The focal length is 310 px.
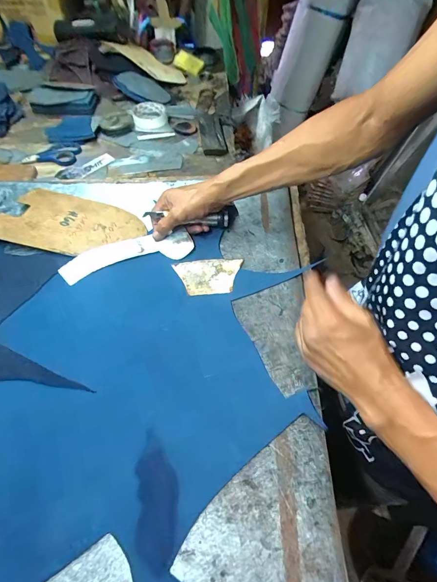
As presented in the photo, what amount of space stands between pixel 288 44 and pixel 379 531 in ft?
7.657

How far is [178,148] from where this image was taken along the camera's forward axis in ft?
2.383

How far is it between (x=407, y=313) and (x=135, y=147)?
67.6cm

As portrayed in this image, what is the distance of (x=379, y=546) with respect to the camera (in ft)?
3.210

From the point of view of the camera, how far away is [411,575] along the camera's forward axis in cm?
84.0

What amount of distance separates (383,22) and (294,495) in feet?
6.654

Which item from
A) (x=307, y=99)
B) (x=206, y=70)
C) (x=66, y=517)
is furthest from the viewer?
(x=307, y=99)

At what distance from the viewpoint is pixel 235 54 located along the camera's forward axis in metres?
1.018

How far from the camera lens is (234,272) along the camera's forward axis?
0.506 metres

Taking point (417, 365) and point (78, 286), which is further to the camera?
point (78, 286)

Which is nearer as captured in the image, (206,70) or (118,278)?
(118,278)

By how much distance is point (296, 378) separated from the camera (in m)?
0.414

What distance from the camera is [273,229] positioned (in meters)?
0.544

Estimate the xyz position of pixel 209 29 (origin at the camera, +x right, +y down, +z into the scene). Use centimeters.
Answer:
(-2.7, -85.4, 102.6)

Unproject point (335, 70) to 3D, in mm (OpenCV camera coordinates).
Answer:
(696, -1306, 1845)

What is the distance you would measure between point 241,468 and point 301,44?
211.4cm

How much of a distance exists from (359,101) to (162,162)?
1.460 ft

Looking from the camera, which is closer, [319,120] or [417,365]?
[417,365]

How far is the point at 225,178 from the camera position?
46.7cm

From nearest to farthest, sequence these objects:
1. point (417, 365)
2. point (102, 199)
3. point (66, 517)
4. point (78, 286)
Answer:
1. point (417, 365)
2. point (66, 517)
3. point (78, 286)
4. point (102, 199)

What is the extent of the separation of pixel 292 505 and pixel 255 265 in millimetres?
328

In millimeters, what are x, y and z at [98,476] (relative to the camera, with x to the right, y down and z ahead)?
(-136, 211, 358)

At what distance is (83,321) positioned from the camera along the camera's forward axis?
46.0 cm
